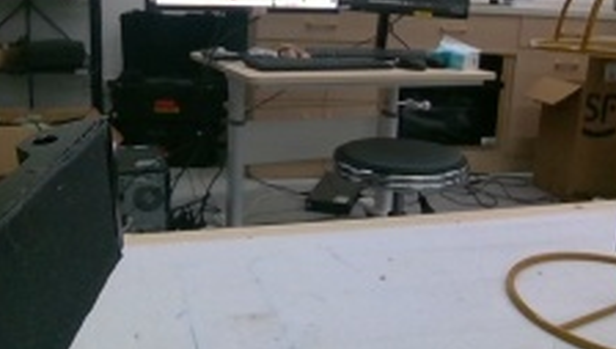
point (369, 34)/point (515, 251) farther from lens: point (369, 34)
farther object (point (149, 331) | point (369, 207)): point (369, 207)
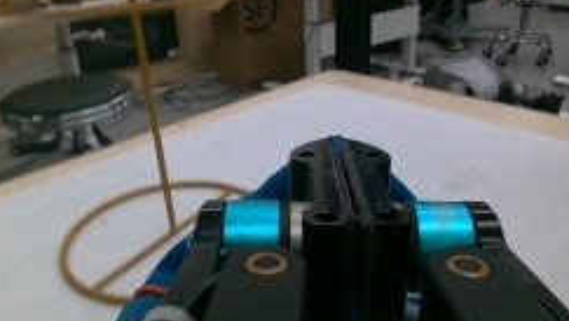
point (62, 106)/point (106, 254) farther from lens: point (62, 106)
farther object (point (321, 216) | point (240, 43)): point (240, 43)
